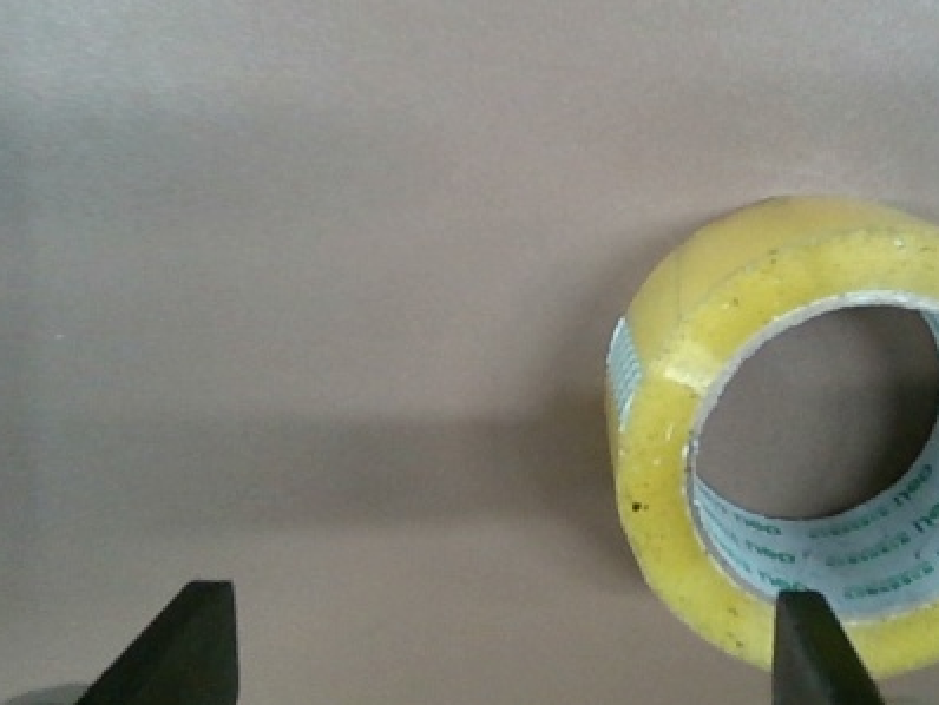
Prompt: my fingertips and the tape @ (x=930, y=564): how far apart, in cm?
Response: My estimate: 11.1 centimetres.

